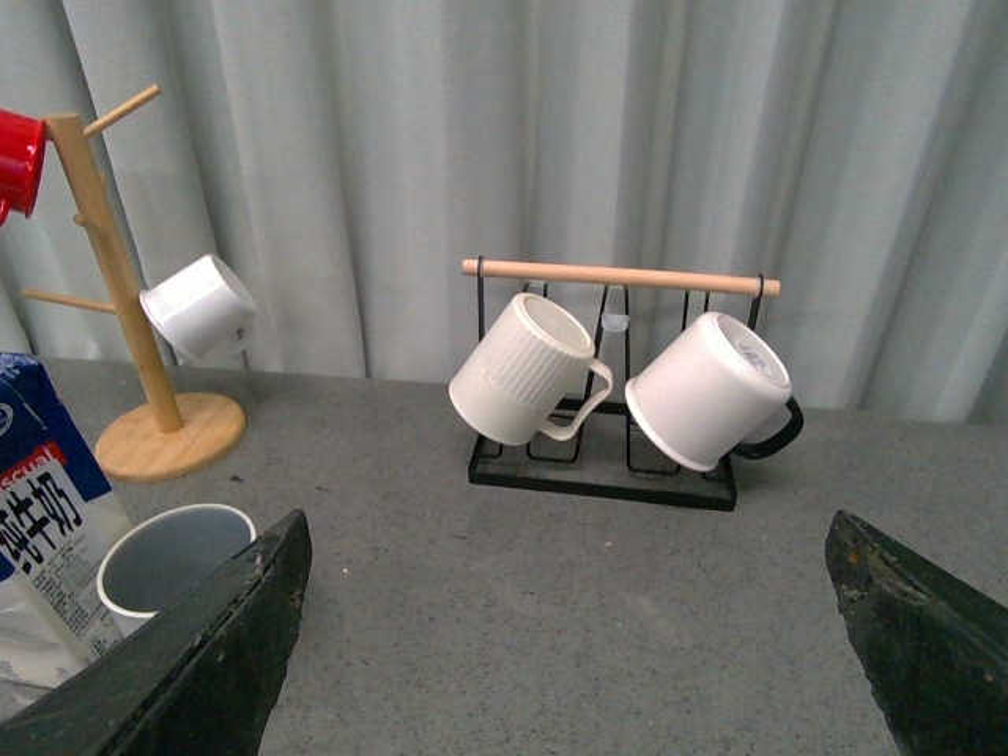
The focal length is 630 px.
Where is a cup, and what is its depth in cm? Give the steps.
Position in the image: (715, 385)
Endpoints: (664, 452), (773, 353)
Size in pixels = √((773 - 664)² + (452 - 353)²) = 147 px
Real size ≈ 10.9 cm
Distance = focal length × real size / size in pixels = 630 × 10.9 / 147 = 46.7 cm
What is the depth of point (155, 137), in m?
0.57
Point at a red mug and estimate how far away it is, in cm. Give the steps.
Position in the image: (22, 134)
Endpoints: (22, 117), (22, 213)
Size in pixels = 213 - 117 = 96 px
Real size ≈ 6.5 cm
Distance = focal length × real size / size in pixels = 630 × 6.5 / 96 = 42.7 cm
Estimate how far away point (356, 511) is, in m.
0.51
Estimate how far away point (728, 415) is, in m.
0.44
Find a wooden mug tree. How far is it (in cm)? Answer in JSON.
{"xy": [169, 437], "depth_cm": 58.6}
